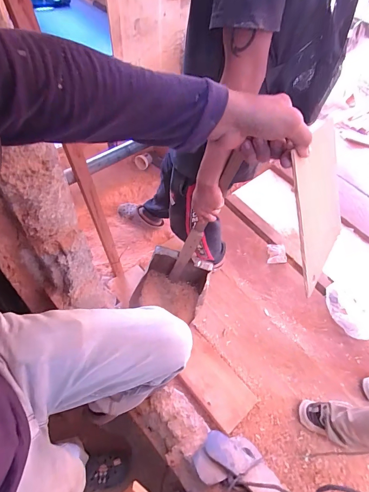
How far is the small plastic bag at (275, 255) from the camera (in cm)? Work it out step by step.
Edge pixels: (267, 260), (287, 260)
Physical span ≈ 11.1 cm
Apparent span = 287 − 267 = 20 px
Focal length ≈ 310 px
Distance = focal length × physical span / apparent span = 310 × 11.1 / 20 = 172.1 cm
